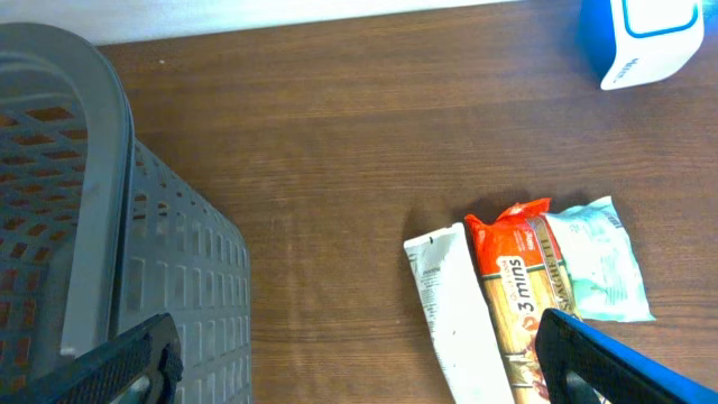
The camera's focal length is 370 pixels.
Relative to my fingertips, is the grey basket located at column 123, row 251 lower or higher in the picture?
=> higher
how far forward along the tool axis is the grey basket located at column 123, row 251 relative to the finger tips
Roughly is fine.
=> 5 cm
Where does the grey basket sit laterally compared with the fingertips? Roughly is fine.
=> left 10 cm
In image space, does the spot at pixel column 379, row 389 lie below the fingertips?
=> yes
